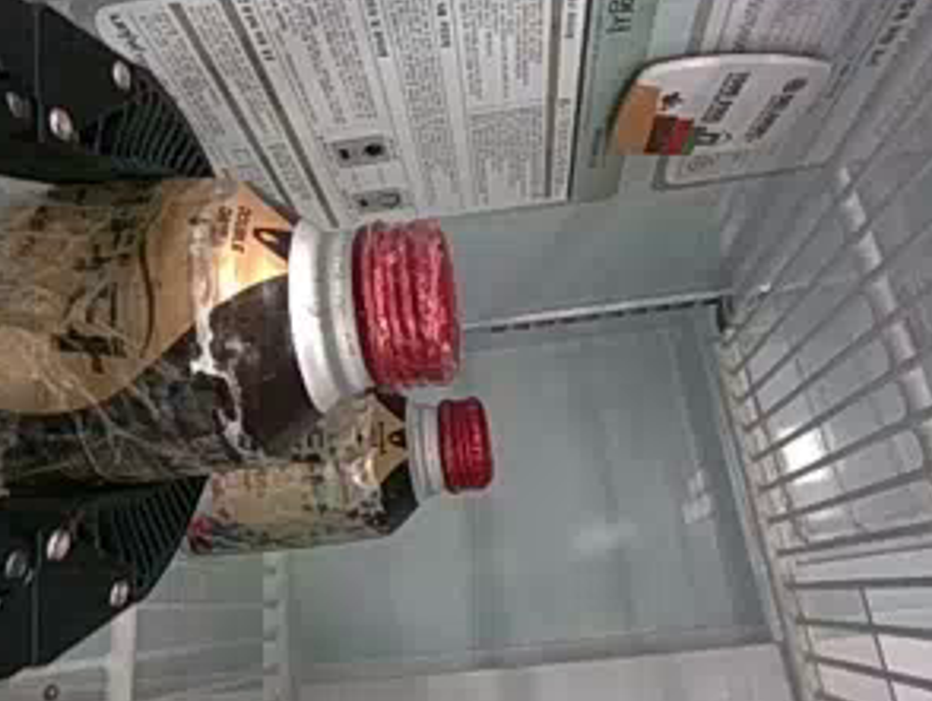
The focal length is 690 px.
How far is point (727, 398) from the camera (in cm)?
40.3
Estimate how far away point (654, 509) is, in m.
0.406
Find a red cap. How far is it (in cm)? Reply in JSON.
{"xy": [464, 420], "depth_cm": 26.9}
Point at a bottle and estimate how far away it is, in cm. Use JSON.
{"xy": [391, 452], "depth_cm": 26.0}
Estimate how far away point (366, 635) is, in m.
0.401
